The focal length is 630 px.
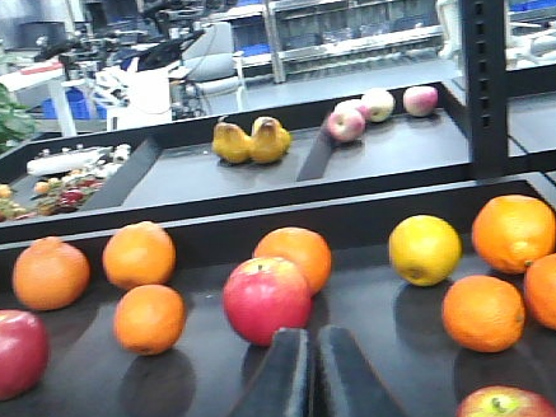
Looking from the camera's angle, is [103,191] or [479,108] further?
[103,191]

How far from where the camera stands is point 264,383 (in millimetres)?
95

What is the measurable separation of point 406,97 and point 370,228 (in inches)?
30.03

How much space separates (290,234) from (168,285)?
0.738 feet

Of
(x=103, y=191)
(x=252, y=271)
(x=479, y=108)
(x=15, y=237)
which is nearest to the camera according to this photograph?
(x=252, y=271)

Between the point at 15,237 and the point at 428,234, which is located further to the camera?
the point at 15,237

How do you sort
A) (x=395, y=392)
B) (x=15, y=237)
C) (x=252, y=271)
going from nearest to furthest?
(x=395, y=392), (x=252, y=271), (x=15, y=237)

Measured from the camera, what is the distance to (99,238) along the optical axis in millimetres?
938

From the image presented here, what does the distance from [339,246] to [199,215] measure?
0.246 metres

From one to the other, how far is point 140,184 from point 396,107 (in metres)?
0.684

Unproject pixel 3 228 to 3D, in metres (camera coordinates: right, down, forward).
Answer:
(-0.455, 0.033, 1.075)

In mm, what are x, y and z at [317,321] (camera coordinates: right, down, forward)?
(45, 131, 725)

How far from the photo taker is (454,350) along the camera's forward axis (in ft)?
2.031

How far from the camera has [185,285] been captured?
2.918 ft

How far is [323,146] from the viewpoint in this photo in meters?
1.387

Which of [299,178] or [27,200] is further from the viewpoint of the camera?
[27,200]

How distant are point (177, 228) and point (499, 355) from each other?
49.6 centimetres

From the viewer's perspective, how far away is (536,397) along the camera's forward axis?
0.420 meters

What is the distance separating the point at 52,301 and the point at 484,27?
0.681 m

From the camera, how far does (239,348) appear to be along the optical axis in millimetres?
700

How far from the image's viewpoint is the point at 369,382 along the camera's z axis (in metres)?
0.095

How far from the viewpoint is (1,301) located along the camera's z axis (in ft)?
3.080

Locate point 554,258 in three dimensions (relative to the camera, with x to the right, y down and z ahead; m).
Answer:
(0.274, 0.050, 0.616)
